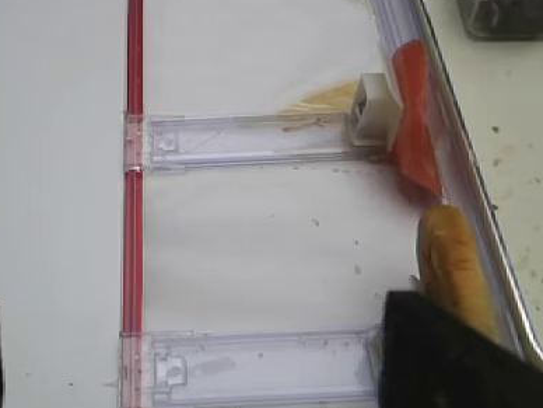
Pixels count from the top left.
(1) For alignment with the tray at pixel x=540, y=107, what lateral step should the arm take? Roughly is fine.
Solution: 21 cm right
(2) How far is the tray at pixel x=540, y=107 beyond where the jaws currently end, along the gripper axis? Roughly is fine.
Solution: 29 cm
